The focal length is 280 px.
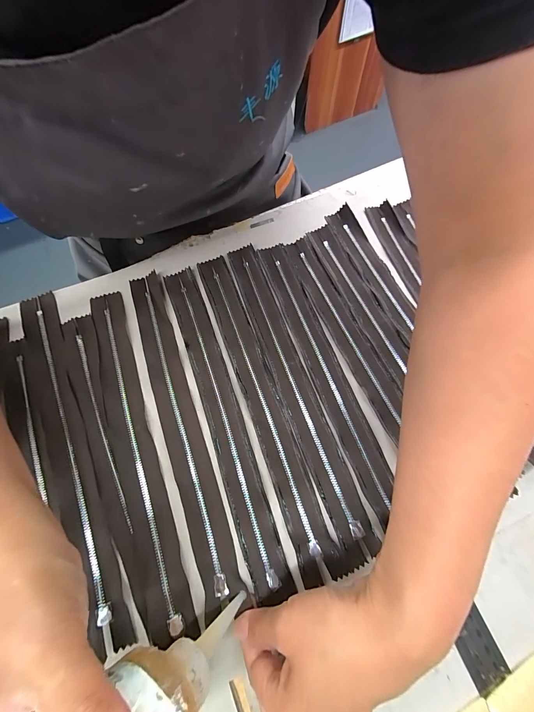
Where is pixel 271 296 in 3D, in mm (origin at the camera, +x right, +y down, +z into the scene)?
(4, -65, 301)

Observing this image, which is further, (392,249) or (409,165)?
(392,249)

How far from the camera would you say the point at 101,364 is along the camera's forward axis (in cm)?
26.5

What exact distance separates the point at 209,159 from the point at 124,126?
6.0cm

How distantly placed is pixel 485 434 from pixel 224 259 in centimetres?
27.6

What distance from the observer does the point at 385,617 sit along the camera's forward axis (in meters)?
0.136

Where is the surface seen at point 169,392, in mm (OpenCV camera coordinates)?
(-92, 35, 262)

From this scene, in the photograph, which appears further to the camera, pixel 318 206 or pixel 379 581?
pixel 318 206

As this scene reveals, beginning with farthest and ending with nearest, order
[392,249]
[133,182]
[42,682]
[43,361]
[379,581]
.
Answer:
[392,249]
[43,361]
[133,182]
[379,581]
[42,682]

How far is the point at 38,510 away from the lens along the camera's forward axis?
164mm

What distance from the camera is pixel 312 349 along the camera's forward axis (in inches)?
11.08

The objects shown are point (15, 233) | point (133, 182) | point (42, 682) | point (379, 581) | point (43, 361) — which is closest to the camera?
point (42, 682)

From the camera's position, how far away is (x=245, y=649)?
190 mm

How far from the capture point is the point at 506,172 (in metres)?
0.129

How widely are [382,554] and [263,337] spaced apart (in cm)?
19.7

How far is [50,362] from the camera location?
267 mm

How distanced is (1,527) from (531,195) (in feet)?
1.017

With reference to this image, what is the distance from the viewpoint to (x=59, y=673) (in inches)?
4.25

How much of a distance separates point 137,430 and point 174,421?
0.033m

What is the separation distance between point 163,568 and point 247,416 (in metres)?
0.133

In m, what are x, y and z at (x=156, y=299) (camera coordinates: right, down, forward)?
(-0.116, -0.059, 0.291)

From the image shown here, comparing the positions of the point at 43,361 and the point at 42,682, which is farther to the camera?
the point at 43,361

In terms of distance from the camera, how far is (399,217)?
0.333 metres
